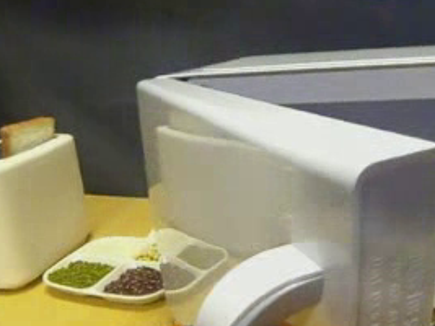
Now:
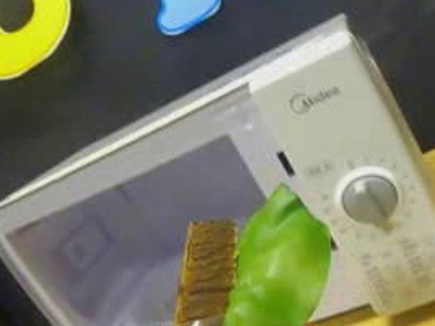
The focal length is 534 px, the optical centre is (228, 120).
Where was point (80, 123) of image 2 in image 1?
[216, 38]
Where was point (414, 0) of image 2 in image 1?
out of view
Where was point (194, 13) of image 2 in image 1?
out of view
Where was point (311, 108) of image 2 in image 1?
out of view
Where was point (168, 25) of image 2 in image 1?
out of view
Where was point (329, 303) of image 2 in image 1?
out of view
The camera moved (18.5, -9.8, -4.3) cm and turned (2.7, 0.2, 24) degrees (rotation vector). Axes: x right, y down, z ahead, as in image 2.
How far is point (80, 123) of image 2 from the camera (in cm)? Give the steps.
In image 1: (216, 38)
Lens distortion: too large to triangulate
Depth by eye ≈ 91.7 cm
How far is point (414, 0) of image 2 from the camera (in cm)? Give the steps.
In image 1: out of view, so can't triangulate
Depth by eye ≈ 72.2 cm
